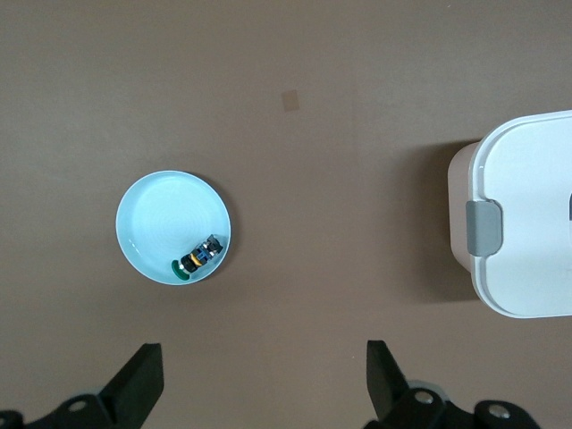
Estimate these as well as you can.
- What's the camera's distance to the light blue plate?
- It's 561 millimetres away.
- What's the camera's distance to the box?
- It's 386 millimetres away.
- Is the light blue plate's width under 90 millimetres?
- no
